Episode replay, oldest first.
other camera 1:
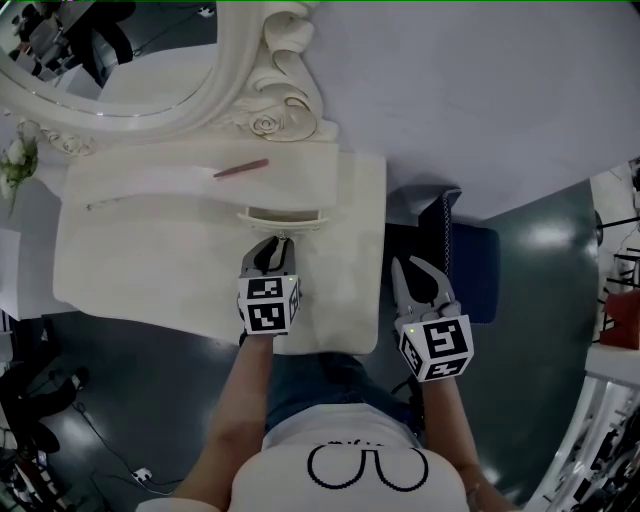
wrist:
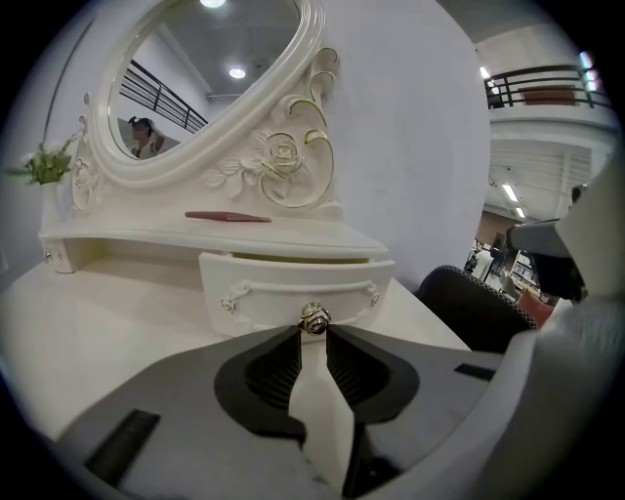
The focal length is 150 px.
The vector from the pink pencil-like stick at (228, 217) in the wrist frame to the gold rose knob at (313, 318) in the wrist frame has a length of 15.0 centimeters.
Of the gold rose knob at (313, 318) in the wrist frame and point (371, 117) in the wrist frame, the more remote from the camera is point (371, 117) in the wrist frame.
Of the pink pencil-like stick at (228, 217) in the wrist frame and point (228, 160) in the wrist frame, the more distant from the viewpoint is point (228, 160) in the wrist frame.
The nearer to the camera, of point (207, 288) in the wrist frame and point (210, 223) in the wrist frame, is point (207, 288) in the wrist frame.
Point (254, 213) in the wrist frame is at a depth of 22.9 centimeters.
